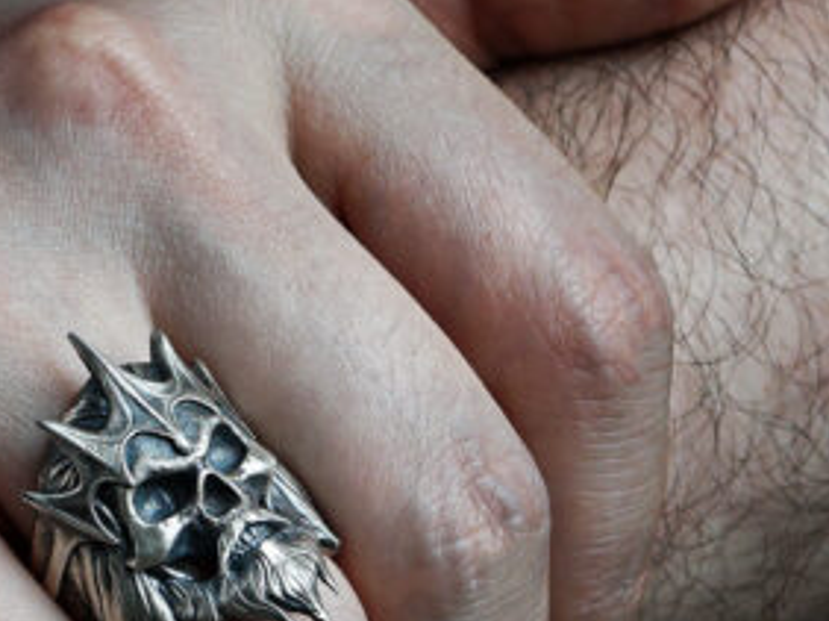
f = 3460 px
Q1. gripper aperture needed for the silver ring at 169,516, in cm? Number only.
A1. 2.5

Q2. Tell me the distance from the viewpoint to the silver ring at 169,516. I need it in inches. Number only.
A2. 13.1

